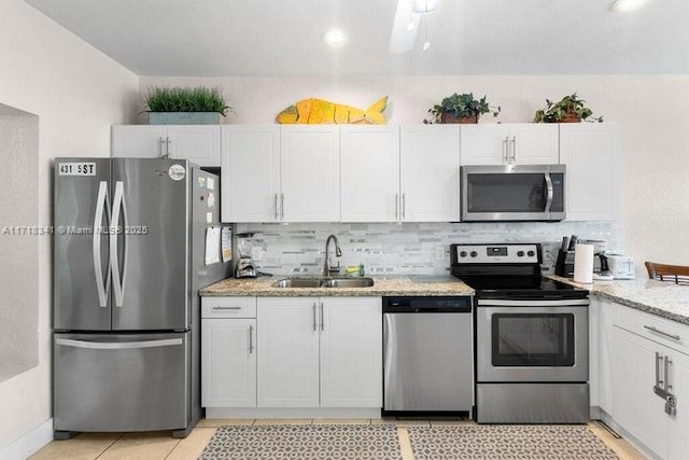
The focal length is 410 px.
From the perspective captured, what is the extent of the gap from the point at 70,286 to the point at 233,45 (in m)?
1.92

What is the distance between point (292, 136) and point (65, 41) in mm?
1571

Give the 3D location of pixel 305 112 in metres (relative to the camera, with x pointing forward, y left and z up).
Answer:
(3.41, 0.33, 0.98)

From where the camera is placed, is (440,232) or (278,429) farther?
(440,232)

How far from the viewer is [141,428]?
252 cm

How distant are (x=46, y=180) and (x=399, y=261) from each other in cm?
254

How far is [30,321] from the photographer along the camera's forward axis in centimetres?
242

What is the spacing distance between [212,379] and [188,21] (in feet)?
7.61

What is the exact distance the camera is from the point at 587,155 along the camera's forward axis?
3.09m

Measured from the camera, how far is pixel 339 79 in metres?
3.46

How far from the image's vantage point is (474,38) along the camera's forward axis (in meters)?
2.77

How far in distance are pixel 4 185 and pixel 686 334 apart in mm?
3703

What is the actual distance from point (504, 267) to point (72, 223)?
10.2 feet

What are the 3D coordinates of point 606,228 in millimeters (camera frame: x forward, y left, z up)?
(3420, -2189, 9)

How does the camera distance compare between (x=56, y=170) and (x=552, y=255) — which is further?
(x=552, y=255)

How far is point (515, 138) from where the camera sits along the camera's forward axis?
10.2 ft

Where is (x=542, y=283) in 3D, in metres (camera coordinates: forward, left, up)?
(2.99, -1.44, -0.39)

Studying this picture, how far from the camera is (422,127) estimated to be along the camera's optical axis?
311cm

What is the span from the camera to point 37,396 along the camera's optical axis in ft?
7.93

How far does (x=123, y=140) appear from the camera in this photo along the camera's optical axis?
123 inches

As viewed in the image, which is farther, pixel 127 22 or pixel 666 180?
pixel 666 180
